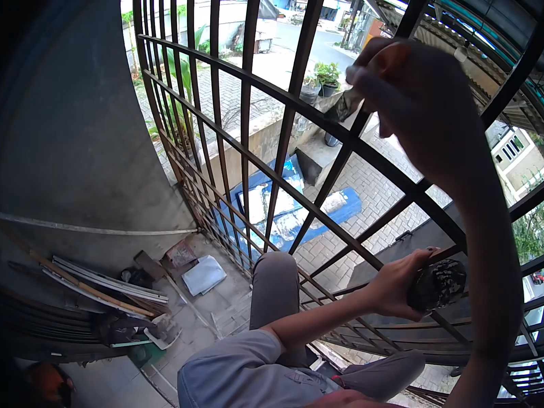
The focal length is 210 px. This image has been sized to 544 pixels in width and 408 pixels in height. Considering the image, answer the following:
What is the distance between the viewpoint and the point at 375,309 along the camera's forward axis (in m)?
0.312

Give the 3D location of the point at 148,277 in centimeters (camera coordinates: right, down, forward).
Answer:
(-109.1, 62.5, 151.1)

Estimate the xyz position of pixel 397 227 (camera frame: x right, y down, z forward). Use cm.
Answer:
(178.0, 32.8, 257.9)

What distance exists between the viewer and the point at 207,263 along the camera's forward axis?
1826mm

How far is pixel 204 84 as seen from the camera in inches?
139.39

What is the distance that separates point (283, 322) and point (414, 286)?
0.939 ft

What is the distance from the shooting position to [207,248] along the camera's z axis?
1.997m

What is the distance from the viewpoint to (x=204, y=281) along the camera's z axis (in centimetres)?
176.6

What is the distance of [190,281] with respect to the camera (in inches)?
68.39

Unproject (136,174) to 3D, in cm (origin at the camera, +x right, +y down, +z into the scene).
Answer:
(-82.4, -17.9, 106.3)

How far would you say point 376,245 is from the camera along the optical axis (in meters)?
2.432

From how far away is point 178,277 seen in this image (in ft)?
5.879

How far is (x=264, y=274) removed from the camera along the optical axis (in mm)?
572
